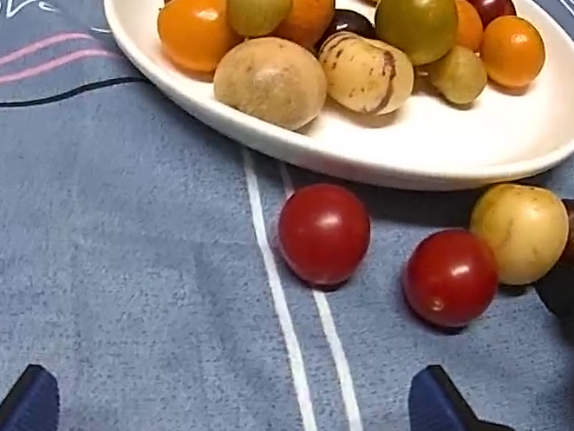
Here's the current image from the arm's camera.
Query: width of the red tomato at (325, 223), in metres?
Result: Just about 0.03 m.
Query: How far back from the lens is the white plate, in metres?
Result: Estimated at 0.22 m.
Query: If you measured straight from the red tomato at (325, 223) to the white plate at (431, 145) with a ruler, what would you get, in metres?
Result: They're about 0.09 m apart.
